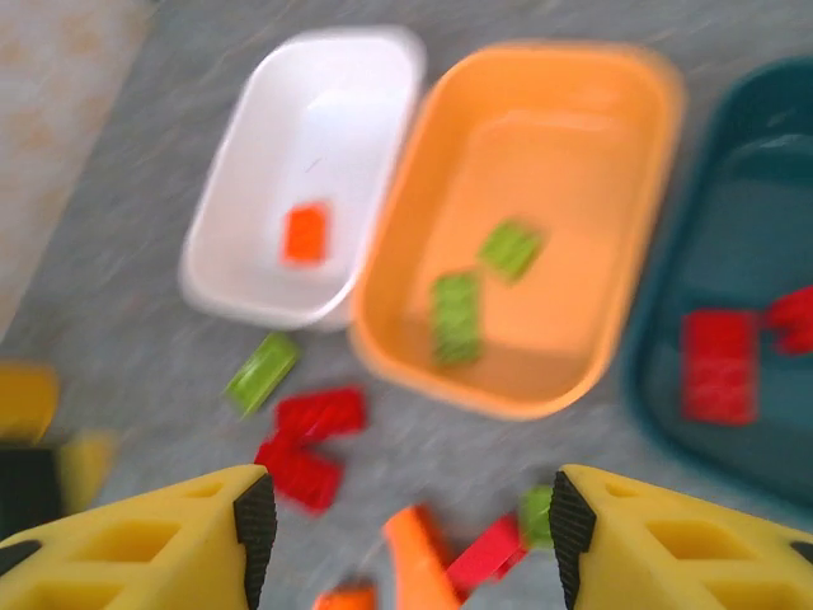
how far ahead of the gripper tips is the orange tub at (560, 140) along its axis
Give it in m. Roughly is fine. 0.33
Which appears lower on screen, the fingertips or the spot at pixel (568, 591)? the spot at pixel (568, 591)
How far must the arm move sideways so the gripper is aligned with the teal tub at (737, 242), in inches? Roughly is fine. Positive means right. 8
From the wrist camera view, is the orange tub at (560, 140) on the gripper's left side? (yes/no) no
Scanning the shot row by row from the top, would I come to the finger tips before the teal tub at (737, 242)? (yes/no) no
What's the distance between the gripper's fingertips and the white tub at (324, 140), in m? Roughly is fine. 0.42
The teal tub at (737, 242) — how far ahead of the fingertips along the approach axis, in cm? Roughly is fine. 23
